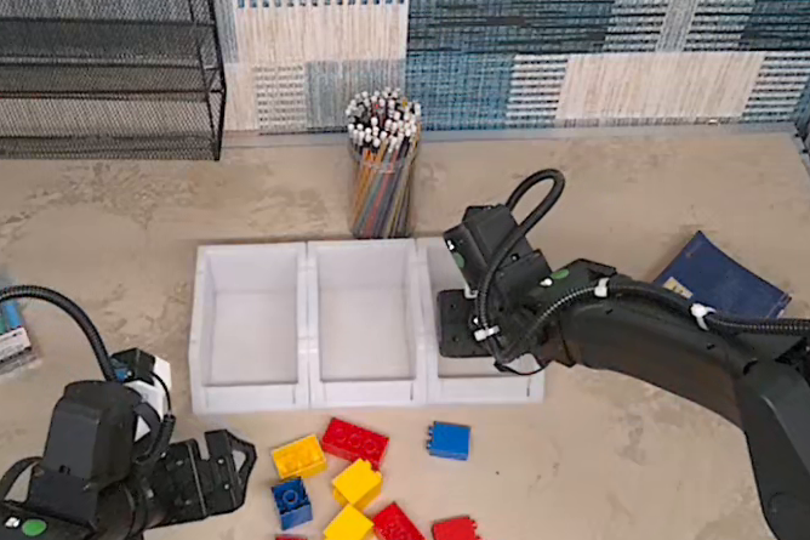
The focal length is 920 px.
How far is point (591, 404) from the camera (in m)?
0.97
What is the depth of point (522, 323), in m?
0.71
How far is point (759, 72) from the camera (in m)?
1.20
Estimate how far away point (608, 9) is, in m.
1.13
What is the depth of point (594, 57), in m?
1.19
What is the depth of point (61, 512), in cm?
64.5
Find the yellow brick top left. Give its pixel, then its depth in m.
(303, 460), 0.932 m
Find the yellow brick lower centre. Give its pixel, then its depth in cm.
(351, 529), 87.1 cm
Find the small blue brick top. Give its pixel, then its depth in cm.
(444, 441), 94.5 cm
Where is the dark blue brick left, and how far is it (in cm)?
(292, 499), 87.5 cm
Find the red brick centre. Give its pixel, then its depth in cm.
(392, 528), 88.4 cm
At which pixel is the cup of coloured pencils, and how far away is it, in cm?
(384, 126), 98.1 cm
